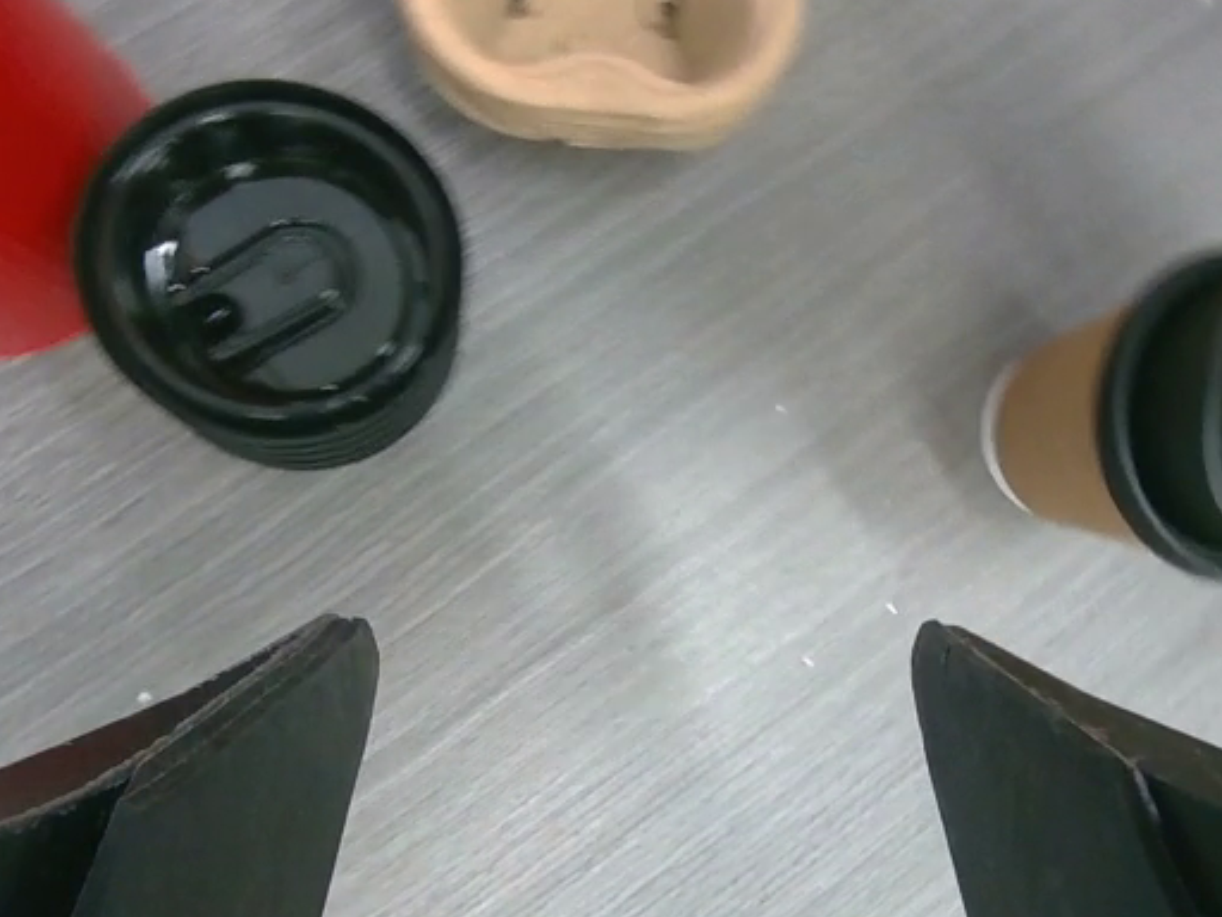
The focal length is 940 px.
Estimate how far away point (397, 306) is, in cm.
24.3
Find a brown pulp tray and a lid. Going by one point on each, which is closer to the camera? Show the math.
Brown pulp tray: at (631, 29), depth ≈ 27.9 cm
Lid: at (270, 266), depth ≈ 23.7 cm
Comparison: 23.7 < 27.9
Answer: lid
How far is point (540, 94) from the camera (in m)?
0.234
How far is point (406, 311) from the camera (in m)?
0.242
